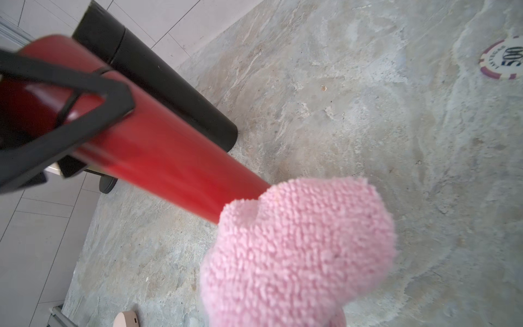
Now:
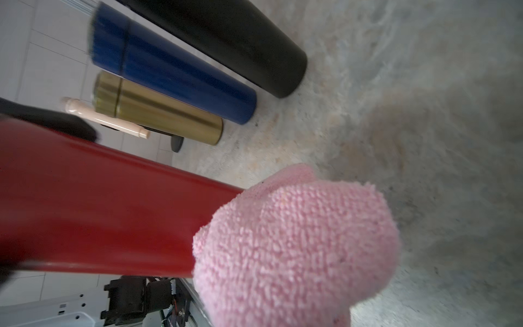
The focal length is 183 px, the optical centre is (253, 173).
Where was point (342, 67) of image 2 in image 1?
[259, 141]
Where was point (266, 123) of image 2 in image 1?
hidden
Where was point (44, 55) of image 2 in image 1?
out of view
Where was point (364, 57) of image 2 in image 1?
[271, 138]
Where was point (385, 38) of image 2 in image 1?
[281, 129]
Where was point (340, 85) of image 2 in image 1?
[258, 152]
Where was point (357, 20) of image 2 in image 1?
[267, 114]
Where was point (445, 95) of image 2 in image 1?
[308, 168]
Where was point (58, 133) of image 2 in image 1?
moved
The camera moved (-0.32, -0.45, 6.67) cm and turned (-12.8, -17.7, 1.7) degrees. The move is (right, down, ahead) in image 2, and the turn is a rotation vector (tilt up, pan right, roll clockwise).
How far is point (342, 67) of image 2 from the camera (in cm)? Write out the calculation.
In image 1: (259, 141)
Lens distortion: small, but non-square pixels can throw off triangulation
Depth by eye ≈ 21.9 cm
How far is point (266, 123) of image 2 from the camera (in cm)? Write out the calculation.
In image 1: hidden, so can't triangulate
Depth by eye ≈ 31.8 cm
